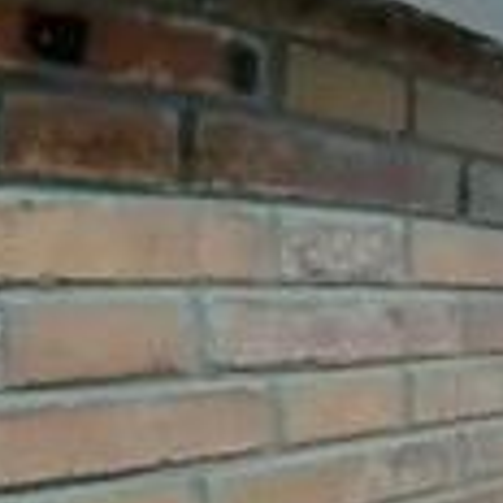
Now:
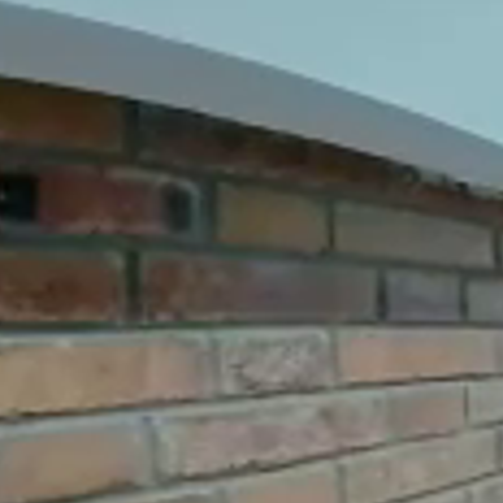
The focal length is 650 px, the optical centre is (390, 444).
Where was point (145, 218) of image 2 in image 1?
[205, 75]
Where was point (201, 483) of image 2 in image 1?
[252, 375]
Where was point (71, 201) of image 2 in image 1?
[123, 49]
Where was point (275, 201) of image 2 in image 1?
[350, 71]
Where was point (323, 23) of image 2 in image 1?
out of view
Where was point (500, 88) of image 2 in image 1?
out of view
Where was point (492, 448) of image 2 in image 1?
out of view
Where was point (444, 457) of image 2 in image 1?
out of view
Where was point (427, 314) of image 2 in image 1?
out of view
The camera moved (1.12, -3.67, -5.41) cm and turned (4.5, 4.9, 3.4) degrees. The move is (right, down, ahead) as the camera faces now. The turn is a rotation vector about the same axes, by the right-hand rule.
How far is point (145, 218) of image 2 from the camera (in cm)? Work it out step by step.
Same point in image 1: (205, 75)
Lens distortion: too large to triangulate
Depth by eye ≈ 43.2 cm
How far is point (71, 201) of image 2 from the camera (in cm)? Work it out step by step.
Same point in image 1: (123, 49)
Lens distortion: too large to triangulate
Depth by eye ≈ 39.2 cm
